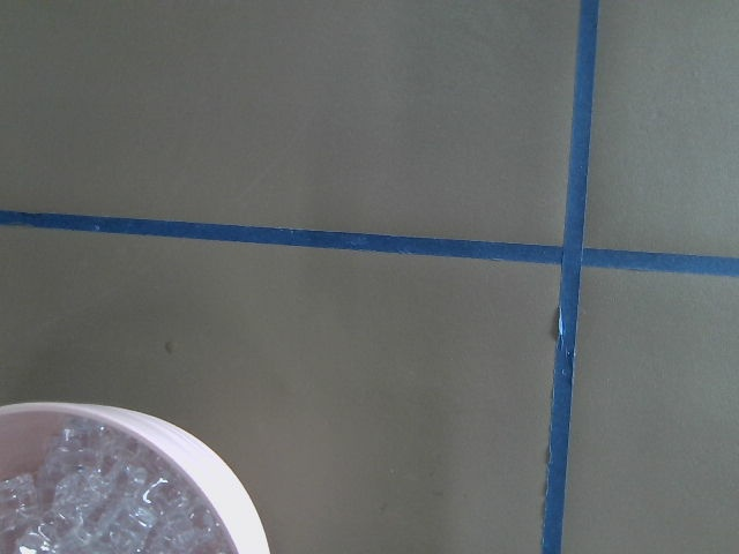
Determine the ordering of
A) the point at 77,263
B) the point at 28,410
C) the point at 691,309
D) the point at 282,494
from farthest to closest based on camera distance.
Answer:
1. the point at 77,263
2. the point at 282,494
3. the point at 691,309
4. the point at 28,410

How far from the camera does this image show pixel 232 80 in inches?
13.08

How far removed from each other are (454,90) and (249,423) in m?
0.23

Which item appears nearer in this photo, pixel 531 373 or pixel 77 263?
pixel 531 373

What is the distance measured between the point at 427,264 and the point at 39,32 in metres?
0.30

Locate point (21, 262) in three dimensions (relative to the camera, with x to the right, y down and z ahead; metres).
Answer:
(-0.227, -0.008, 0.345)

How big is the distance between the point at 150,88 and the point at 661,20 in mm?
307

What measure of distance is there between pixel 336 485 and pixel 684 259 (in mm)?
232

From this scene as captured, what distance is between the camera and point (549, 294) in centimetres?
30.0

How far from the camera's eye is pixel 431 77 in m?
0.32

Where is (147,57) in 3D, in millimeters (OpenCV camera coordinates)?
(-143, -140, 341)

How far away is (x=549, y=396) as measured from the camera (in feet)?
0.97

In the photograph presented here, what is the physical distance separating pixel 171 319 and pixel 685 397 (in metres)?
0.30

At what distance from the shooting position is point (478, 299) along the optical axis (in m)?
0.30

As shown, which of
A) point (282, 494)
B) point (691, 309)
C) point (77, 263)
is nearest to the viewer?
point (691, 309)

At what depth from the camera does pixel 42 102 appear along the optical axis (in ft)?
1.15

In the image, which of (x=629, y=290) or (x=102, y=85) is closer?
(x=629, y=290)

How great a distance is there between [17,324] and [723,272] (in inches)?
16.67

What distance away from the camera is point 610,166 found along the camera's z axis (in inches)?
11.77

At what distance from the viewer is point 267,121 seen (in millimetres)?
328

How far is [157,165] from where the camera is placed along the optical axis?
0.34 m

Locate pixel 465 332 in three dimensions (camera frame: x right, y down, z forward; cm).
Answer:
(5.4, 3.3, 30.5)

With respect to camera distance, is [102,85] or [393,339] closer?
[393,339]
